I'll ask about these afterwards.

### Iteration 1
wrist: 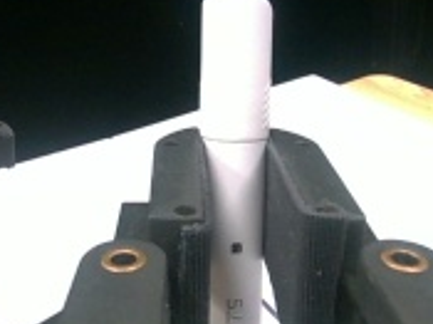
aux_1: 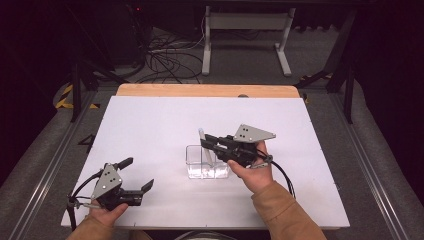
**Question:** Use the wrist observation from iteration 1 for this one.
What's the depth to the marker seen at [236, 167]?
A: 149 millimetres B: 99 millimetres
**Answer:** B

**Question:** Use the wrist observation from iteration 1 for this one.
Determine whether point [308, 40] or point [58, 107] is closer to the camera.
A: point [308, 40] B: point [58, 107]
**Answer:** B


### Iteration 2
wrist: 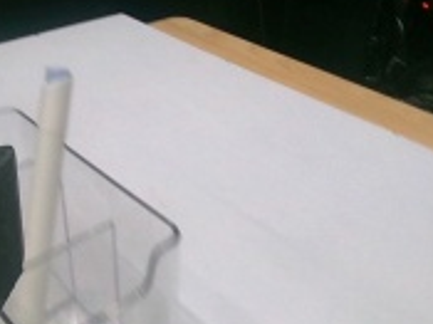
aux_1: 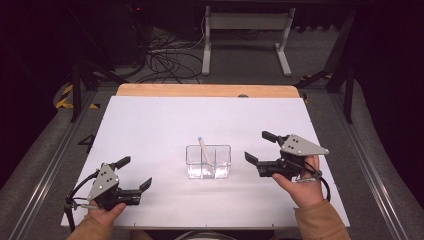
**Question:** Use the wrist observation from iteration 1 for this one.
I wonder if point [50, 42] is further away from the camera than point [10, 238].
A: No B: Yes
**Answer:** B

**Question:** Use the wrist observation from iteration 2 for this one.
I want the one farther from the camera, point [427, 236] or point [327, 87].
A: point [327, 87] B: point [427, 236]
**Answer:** A

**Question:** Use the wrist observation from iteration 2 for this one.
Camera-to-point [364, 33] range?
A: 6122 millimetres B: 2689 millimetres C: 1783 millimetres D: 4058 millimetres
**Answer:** C

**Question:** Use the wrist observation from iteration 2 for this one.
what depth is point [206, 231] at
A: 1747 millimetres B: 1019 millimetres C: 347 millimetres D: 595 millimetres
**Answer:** C

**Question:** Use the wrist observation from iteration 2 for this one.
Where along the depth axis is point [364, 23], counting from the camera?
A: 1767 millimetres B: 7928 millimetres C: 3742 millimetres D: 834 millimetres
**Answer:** A

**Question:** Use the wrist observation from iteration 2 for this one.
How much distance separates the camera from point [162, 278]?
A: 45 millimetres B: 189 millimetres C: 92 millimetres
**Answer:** B

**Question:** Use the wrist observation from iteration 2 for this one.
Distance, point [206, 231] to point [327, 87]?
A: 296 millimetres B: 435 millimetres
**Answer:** A

